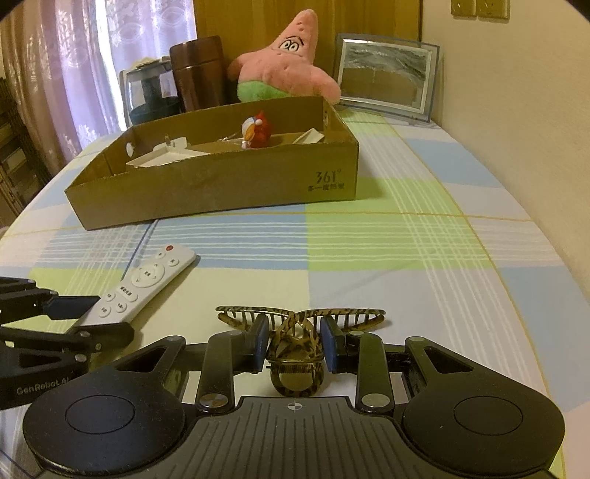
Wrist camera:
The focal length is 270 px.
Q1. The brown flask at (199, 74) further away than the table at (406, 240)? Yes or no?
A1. yes

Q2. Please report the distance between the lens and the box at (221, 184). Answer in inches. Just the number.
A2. 10.1

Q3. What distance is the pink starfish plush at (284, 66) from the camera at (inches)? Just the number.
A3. 16.1

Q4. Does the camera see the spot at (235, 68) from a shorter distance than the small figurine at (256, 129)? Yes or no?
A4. no

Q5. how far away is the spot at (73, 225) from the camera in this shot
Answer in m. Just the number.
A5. 0.290

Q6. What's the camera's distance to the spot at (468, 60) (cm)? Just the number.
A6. 31.1

